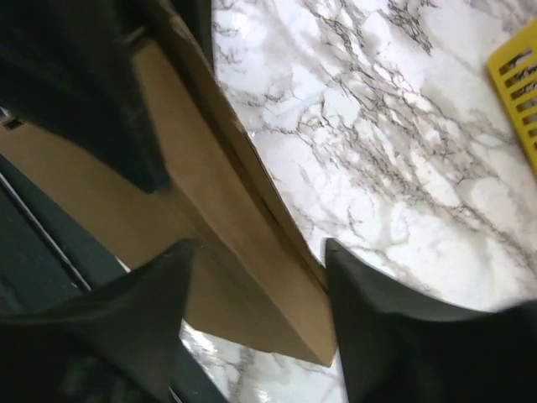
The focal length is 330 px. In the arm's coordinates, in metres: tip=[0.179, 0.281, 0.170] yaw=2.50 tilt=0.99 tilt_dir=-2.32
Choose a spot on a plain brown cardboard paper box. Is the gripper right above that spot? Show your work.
Plain brown cardboard paper box: at (258, 297)
Spot straight below the gripper: (257, 246)
Offset right in the picture ≈ 0.003 m
Offset up in the picture ≈ -0.025 m
Picture right, in the arm's axes = (cos(yaw), sin(yaw)) = (cos(2.50), sin(2.50)) = (-0.801, 0.598)
Picture up, in the arm's axes = (-sin(yaw), cos(yaw)) = (-0.598, -0.801)
Move = offset right × picture right + offset up × picture up = 0.003 × (-0.801, 0.598) + (-0.025) × (-0.598, -0.801) = (0.013, 0.022) m
New position = tip + move = (0.179, 0.281) + (0.013, 0.022) = (0.192, 0.303) m
Distance to move = √(0.013² + 0.022²) = 0.026 m
Lined up (within 0.02 m)? 0.026 ≥ 0.02, so no
